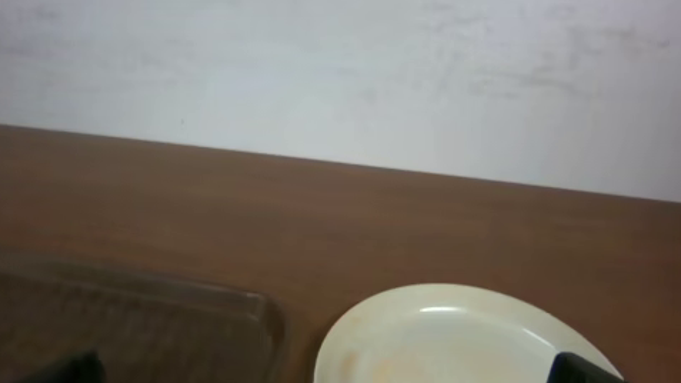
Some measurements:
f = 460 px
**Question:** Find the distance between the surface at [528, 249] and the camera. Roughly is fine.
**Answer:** The surface at [528, 249] has a depth from the camera of 19 in.

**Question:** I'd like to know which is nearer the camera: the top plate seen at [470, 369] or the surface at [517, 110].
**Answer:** Comparing the top plate seen at [470, 369] and the surface at [517, 110], the smaller distance from the camera belongs to the top plate seen at [470, 369].

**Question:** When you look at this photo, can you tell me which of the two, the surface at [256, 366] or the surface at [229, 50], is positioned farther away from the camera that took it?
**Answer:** Given the surface at [256, 366] and the surface at [229, 50], the farther one from the lens is the surface at [229, 50].

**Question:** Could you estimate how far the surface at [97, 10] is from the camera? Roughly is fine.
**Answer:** In camera coordinates, the surface at [97, 10] has a depth of 24 in.

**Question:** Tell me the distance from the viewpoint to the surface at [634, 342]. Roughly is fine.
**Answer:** In camera coordinates, the surface at [634, 342] has a depth of 14 in.

